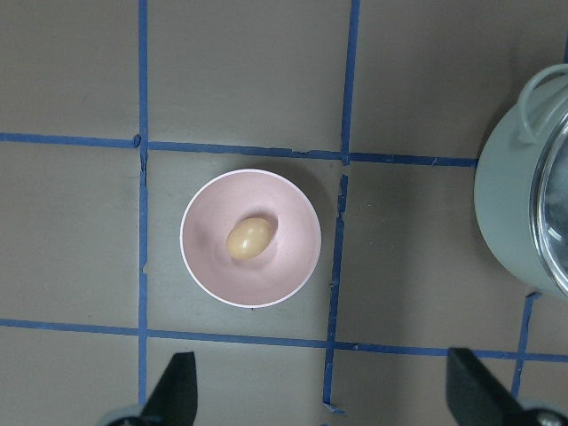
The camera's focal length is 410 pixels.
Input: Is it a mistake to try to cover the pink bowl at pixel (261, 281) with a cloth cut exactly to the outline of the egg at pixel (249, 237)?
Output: Yes.
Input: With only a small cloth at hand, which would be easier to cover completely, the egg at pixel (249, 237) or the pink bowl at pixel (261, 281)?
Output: The egg.
